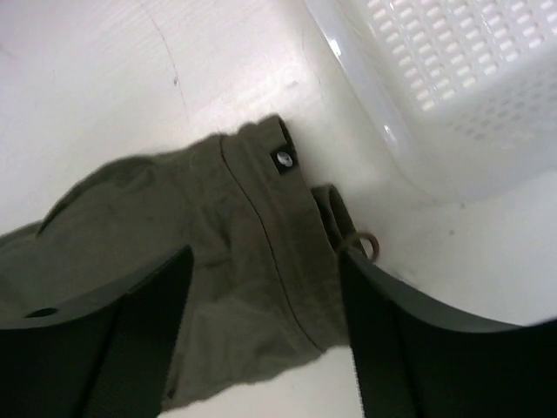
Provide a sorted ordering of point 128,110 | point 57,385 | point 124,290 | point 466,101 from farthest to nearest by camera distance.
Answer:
1. point 128,110
2. point 466,101
3. point 124,290
4. point 57,385

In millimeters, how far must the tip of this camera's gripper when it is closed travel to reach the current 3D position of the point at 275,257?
96

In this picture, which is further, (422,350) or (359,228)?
(359,228)

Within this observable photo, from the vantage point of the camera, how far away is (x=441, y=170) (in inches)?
10.30

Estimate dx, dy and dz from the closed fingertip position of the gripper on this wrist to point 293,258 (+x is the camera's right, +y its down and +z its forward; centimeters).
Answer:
(1.5, 1.6, 9.4)

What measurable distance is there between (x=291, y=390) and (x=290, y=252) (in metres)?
0.16

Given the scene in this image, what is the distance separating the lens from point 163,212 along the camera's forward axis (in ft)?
0.89

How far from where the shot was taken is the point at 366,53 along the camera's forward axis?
25.2cm

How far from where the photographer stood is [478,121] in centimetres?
25.1

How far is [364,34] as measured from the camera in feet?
0.82

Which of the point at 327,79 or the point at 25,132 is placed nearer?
the point at 327,79

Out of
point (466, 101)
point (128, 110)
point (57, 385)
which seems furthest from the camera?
point (128, 110)

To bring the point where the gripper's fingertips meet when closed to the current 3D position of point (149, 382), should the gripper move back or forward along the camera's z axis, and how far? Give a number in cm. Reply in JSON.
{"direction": "back", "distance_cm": 5.0}

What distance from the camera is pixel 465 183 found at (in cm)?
26.2

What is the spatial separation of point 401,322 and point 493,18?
25.3 centimetres

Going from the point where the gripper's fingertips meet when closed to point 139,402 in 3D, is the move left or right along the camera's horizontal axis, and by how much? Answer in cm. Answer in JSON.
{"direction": "left", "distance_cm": 3.3}

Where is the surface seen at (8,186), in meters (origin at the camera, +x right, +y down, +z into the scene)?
(-0.250, -0.023, 0.310)

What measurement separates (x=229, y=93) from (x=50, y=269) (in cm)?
22.1

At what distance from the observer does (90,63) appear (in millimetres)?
278

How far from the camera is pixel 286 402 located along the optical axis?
32.5cm

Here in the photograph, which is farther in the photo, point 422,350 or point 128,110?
point 128,110

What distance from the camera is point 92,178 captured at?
0.28 metres

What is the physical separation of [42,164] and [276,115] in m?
0.22

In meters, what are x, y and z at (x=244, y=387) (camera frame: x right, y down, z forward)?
(-0.036, 0.169, 0.326)

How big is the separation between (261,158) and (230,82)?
7.8cm

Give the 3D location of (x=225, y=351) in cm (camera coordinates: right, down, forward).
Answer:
(-4.6, 11.7, 28.6)

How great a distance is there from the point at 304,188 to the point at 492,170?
145mm
